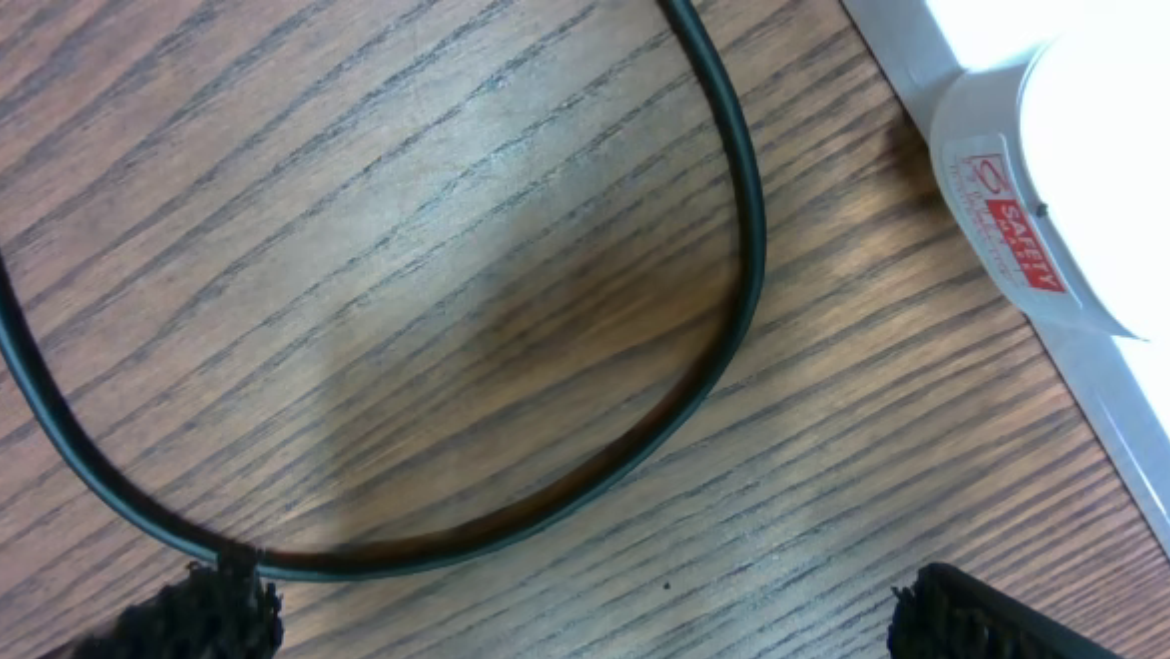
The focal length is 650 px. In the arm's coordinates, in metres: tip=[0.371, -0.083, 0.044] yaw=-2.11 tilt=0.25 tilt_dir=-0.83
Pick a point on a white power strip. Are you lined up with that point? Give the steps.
White power strip: at (1161, 398)
Spot straight below the gripper: (582, 469)
Error right in the image ~ 0.109 m
Error up in the image ~ 0.022 m
Image right, in the arm's axes = (cos(yaw), sin(yaw)) = (cos(-2.11), sin(-2.11)) = (-0.513, -0.858)
Image up, in the arm's axes = (-sin(yaw), cos(yaw)) = (0.858, -0.513)
Move = error right * image right + error up * image up = 0.109 * (-0.513, -0.858) + 0.022 * (0.858, -0.513) = (-0.037, -0.105) m
Goal = tip + move = (0.371, -0.083) + (-0.037, -0.105) = (0.334, -0.188) m
Length of the move = sqrt((-0.037)**2 + (-0.105)**2) = 0.111 m
Lined up (within 0.02 m)? 0.111 >= 0.02, so no
